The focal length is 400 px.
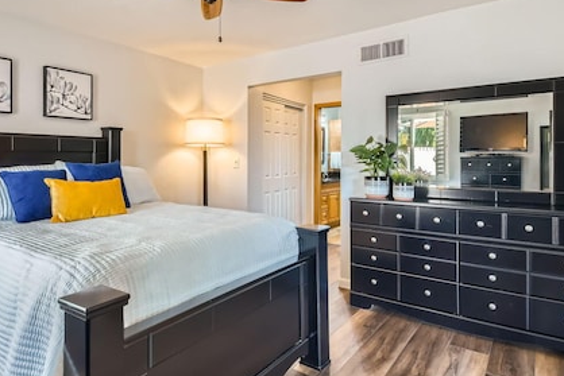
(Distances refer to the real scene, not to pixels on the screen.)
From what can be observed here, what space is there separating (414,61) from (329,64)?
0.77m

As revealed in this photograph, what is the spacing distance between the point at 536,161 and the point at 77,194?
3210mm

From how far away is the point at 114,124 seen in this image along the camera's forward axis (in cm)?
378

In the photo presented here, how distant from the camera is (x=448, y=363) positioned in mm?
2648

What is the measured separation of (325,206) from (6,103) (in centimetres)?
482

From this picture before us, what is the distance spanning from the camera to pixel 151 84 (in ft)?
13.5

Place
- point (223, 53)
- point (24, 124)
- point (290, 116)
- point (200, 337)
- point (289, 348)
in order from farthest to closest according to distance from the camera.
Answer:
point (290, 116) > point (223, 53) > point (24, 124) > point (289, 348) > point (200, 337)

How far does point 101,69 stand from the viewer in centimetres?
361

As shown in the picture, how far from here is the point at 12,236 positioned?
6.19ft

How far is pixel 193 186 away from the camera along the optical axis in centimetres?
474

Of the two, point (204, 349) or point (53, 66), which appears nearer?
point (204, 349)

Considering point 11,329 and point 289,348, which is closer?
point 11,329

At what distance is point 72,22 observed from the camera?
3097mm

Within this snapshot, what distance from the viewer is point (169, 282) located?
5.37ft

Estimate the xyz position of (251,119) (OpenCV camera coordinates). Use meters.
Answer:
(-0.37, -0.80, 4.61)

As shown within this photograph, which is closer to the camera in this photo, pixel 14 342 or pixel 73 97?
pixel 14 342

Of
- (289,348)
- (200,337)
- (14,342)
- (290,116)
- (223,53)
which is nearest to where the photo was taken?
(14,342)

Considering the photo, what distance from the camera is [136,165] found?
4028 mm

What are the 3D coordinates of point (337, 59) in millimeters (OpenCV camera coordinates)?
(515, -1225, 3840)

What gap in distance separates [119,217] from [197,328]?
47.8 inches

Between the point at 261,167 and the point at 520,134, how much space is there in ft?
8.71

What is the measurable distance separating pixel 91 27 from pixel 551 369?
4.07m

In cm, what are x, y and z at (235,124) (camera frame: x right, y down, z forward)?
(-55, -74, 460)
